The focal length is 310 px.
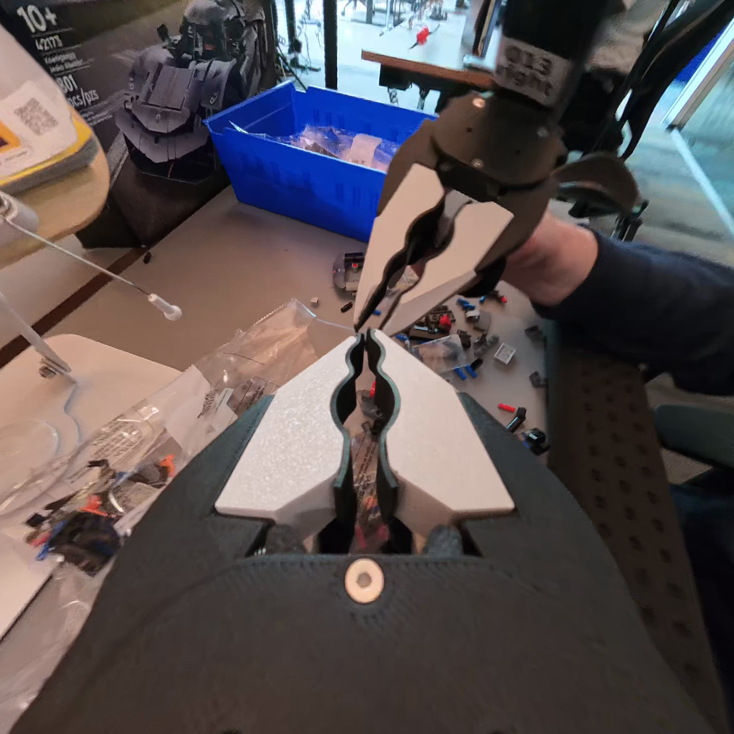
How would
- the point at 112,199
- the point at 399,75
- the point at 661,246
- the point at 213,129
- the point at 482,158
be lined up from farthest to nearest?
1. the point at 661,246
2. the point at 399,75
3. the point at 213,129
4. the point at 112,199
5. the point at 482,158

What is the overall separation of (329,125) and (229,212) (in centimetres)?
23.5

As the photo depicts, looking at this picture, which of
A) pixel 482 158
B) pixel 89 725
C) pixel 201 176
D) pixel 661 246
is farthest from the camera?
pixel 661 246

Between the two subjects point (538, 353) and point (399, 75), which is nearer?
point (538, 353)

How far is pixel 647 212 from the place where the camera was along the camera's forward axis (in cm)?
201.4

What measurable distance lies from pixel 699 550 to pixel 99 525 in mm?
496

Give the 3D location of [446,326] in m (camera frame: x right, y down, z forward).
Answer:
(0.090, -0.046, 0.349)

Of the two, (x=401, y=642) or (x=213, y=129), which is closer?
(x=401, y=642)

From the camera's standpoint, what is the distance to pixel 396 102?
171.2 cm

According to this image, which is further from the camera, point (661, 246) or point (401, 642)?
point (661, 246)

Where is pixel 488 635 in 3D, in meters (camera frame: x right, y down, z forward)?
(0.017, 0.038, 0.043)

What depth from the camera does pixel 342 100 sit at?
1.592ft

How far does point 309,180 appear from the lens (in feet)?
1.284

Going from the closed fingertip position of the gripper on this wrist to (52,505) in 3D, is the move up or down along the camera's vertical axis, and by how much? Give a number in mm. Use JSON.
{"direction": "down", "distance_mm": 111}

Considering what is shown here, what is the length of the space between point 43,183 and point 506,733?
0.268m

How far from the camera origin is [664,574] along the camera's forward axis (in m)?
0.216

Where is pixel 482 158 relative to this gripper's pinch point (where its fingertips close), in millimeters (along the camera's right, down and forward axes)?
(64, -101, 20)

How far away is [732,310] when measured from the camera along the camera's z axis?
0.275 meters

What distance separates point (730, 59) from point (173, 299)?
4.667 metres

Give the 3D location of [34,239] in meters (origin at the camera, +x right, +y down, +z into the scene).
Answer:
(-0.177, -0.068, 0.164)

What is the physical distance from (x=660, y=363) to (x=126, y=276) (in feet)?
1.961

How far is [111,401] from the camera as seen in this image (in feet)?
0.897

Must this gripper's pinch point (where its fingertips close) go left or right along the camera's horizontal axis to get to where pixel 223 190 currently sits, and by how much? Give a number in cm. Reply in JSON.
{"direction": "left", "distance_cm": 22.9}

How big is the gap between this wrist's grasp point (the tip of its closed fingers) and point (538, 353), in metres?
0.278

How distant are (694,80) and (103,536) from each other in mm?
4919

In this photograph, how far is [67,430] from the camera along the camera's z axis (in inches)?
9.93

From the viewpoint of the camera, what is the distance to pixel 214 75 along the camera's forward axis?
411mm
